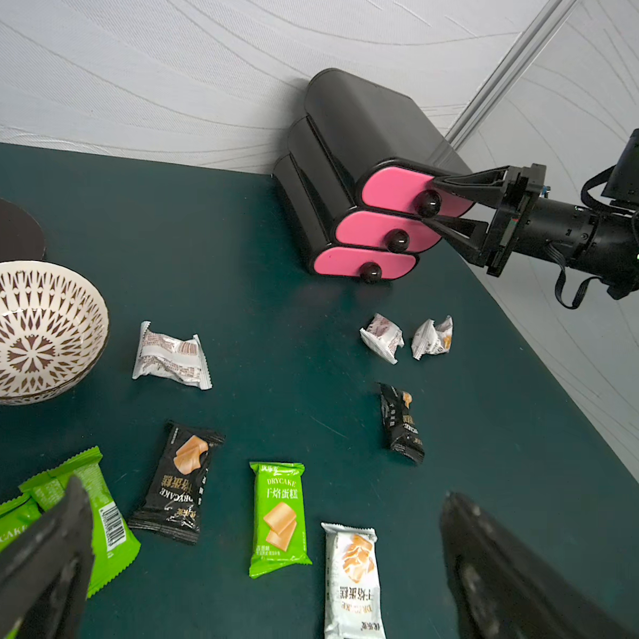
Prompt: Asked to hand over the right-hand one of the two as seen in the picture, which would you give, the black packet at column 169, row 511 or the green packet at column 279, row 533?
Options: the green packet | the black packet
Response: the green packet

Prompt: Starting at the middle of the photo, does the path to the white bowl at column 16, row 325 head away from or towards the right border?
Options: away from | towards
Response: away from

Prompt: To guard the black packet at column 169, row 511 against a sideways collision with the green packet at column 279, row 533, on which side of the black packet at column 169, row 511 should a bumper go, left or right?
Options: right | left
Response: right

